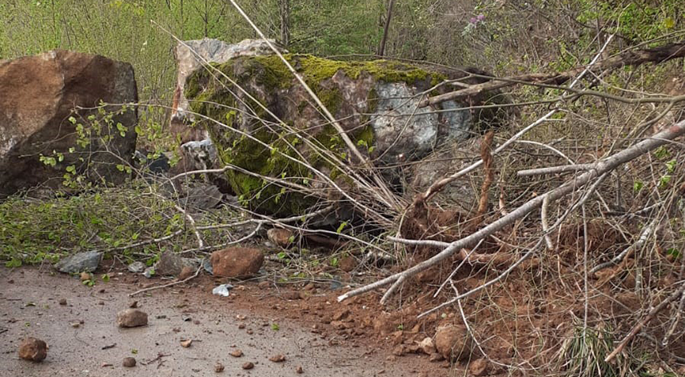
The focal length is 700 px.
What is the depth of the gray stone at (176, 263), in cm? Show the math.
Edges: (158, 258), (194, 272)
True size ≈ 25.2 cm
Size in pixels = √((194 − 158)² + (272 − 258)²) = 39 px
Distance from the camera = focal length × true size / size in pixels = 700 × 25.2 / 39 = 452.3 cm
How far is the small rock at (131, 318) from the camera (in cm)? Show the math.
Edges: (117, 319), (148, 317)
True size ≈ 16.0 cm
Size in pixels = √((148 − 117)² + (319 − 317)²) = 31 px
Distance from the camera = focal length × true size / size in pixels = 700 × 16.0 / 31 = 361.3 cm
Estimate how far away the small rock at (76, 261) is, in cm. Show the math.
Edges: (54, 265), (101, 260)
True size ≈ 31.1 cm
Size in pixels = √((101 − 54)² + (265 − 260)²) = 47 px
Distance from the camera = focal length × true size / size in pixels = 700 × 31.1 / 47 = 463.2 cm
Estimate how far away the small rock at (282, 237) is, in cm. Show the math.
Edges: (266, 233), (294, 240)
True size ≈ 21.8 cm
Size in pixels = √((294 − 266)² + (240 − 233)²) = 29 px
Distance from the camera = focal length × true size / size in pixels = 700 × 21.8 / 29 = 526.2 cm
